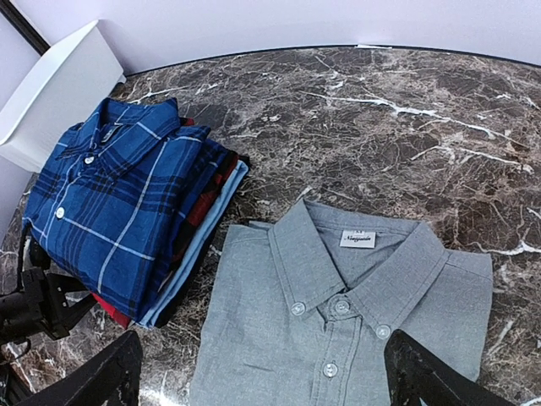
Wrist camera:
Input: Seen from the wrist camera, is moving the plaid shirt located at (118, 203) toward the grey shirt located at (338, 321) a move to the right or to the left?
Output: right
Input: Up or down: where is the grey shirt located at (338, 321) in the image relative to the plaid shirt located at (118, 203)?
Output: down
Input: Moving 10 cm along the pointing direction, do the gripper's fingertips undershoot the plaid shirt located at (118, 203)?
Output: yes
